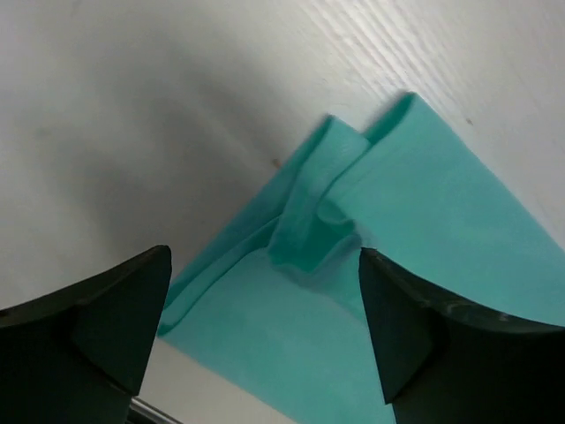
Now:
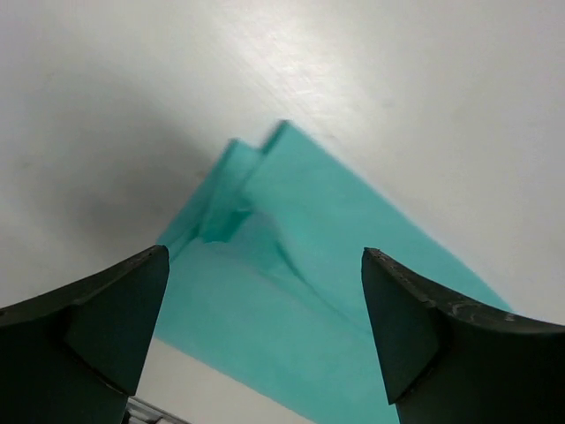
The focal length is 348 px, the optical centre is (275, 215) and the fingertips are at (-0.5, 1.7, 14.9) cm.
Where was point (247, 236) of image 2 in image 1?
[329, 254]
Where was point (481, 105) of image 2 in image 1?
out of view
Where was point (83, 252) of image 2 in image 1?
[109, 252]
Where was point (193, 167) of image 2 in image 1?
[267, 152]
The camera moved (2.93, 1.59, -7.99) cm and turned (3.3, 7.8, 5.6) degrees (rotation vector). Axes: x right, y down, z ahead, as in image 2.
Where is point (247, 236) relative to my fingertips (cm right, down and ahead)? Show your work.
In image 1: (329, 254)
Lens distortion: small
With the camera's turn undone = (329, 254) rotated by (-3.3, -7.8, -5.6) degrees = (286, 271)
Shift in x = 286 − 247 = 39 px
Pixels from centre = 286 − 275 = 11 px
Depth = (focal length × move right − pixels from centre × move ahead) ÷ shift = (348 × 2.93 − 11 × (-7.99)) ÷ 39 = (1019.64 − (-87.89)) ÷ 39 = 1107.53 ÷ 39 = 28.4 cm
Right of the camera = (x − centre x) × depth ÷ focal length = (247 − 275) × 28.4 ÷ 348 = -2.3 cm
Down from the camera = (y − centre y) × depth ÷ focal length = (236 − 215) × 28.4 ÷ 348 = 1.7 cm
From the fingertips = (right, down, depth) − fingertips = (-2.3, 1.7, 28.4) − (-0.5, 1.7, 14.9) = (-1.8, 0.0, 13.5) cm
Between the fingers? no
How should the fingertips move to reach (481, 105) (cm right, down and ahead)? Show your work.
In image 1: out of view, so can't triangulate
Depth by eye ≈ 28.0 cm
Right of the camera ≈ 16.8 cm
Down from the camera ≈ -9.0 cm
From the fingertips = (right, down, depth) − fingertips = (16.8, -9.0, 28.0) − (-0.5, 1.7, 14.9) = (17.3, -10.7, 13.1) cm
Between the fingers? no
